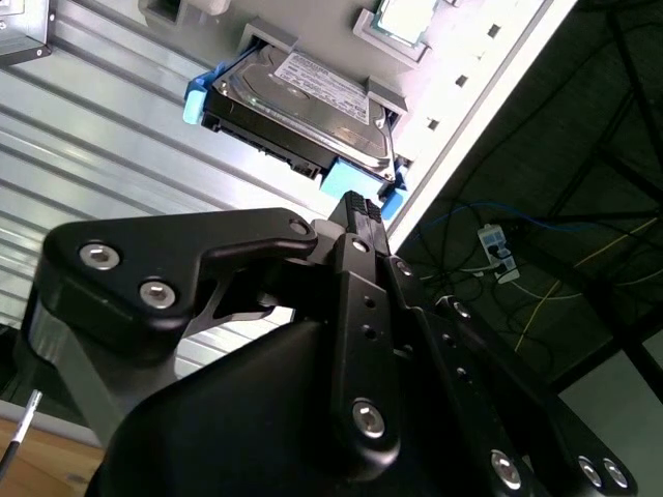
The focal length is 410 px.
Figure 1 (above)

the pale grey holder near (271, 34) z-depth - 0.275 m.
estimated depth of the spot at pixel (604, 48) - 1.011 m.
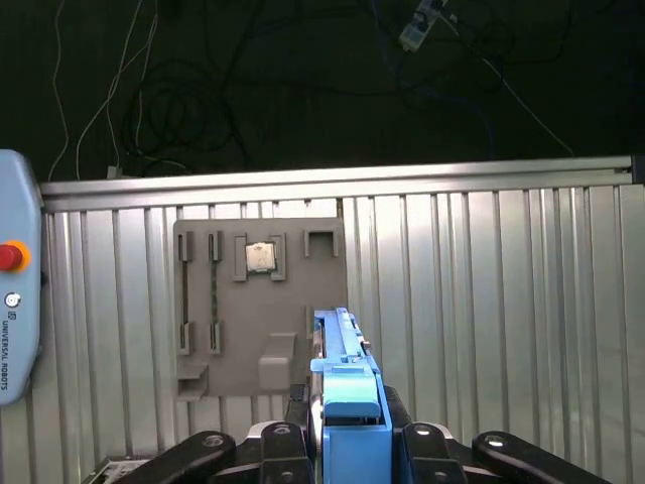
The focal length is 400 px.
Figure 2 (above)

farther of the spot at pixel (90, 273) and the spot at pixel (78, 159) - The spot at pixel (78, 159).
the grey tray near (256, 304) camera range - 0.488 m.
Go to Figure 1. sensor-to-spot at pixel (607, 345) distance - 1.530 m.
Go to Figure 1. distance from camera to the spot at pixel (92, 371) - 0.067 m.
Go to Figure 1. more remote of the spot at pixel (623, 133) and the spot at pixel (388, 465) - The spot at pixel (623, 133).
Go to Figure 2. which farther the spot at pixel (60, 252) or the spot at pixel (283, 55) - The spot at pixel (283, 55).
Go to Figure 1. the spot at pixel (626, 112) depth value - 1.089 m.
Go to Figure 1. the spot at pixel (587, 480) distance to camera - 0.077 m.
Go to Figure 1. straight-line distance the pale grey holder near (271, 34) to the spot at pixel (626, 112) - 1.186 m.
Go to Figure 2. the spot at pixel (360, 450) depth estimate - 0.117 m.
